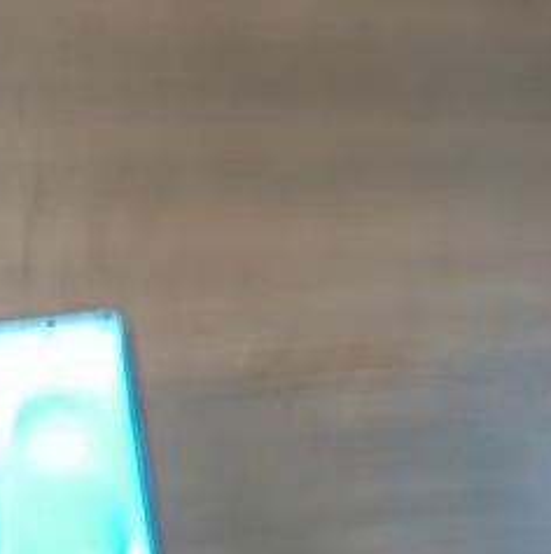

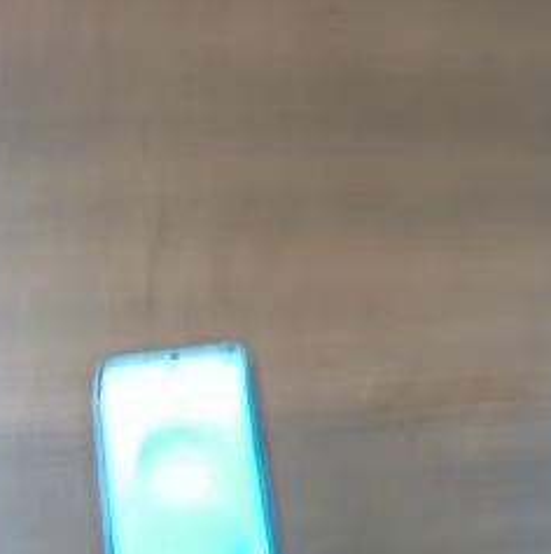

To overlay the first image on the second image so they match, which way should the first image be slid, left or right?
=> Right
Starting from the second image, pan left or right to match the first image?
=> Right
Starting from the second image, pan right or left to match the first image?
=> Right
